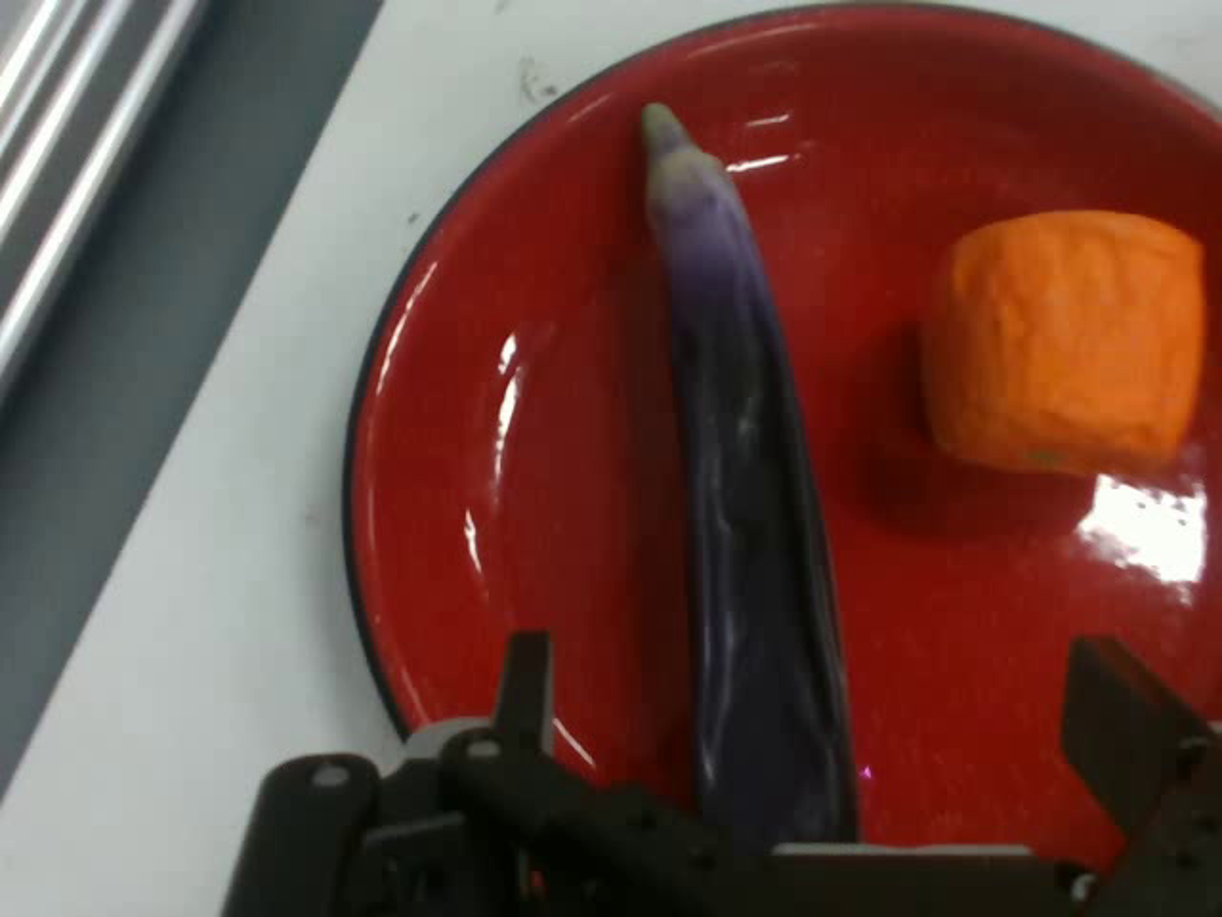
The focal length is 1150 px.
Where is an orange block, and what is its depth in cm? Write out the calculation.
Position in the image: (1068, 342)
Opposite edges: (1063, 211), (1063, 474)
Span in the image = 474 - 211 = 263 px
Actual span: about 5.7 cm
Depth = focal length * actual span / span in the image = 1150 * 5.7 / 263 = 24.9 cm
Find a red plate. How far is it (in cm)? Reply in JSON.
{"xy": [518, 402], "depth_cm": 31.1}
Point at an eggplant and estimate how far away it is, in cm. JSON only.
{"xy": [749, 480], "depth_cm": 25.8}
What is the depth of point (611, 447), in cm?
30.5
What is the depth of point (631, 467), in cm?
30.3
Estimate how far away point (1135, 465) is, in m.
0.249
